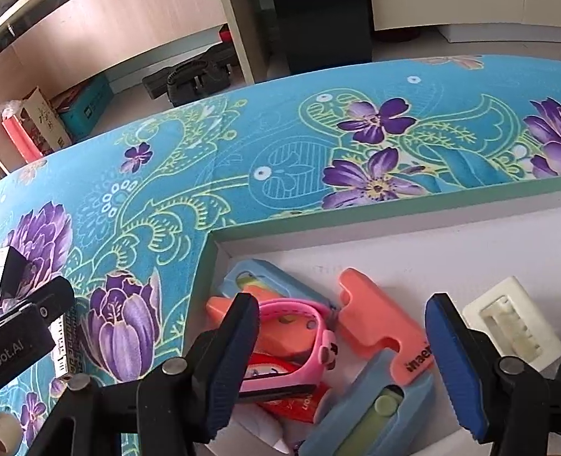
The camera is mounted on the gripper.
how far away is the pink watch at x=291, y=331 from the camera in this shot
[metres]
That's 0.172 metres.
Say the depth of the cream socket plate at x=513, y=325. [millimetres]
Close to 131 millimetres.
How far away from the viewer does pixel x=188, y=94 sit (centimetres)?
It's 114.7 centimetres away.
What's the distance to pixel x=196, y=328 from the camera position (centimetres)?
Pixel x=196, y=328 sits about 18.9 centimetres away.
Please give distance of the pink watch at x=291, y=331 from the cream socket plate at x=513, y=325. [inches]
Close to 4.4 inches.
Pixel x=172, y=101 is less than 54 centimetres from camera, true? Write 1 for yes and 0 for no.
0
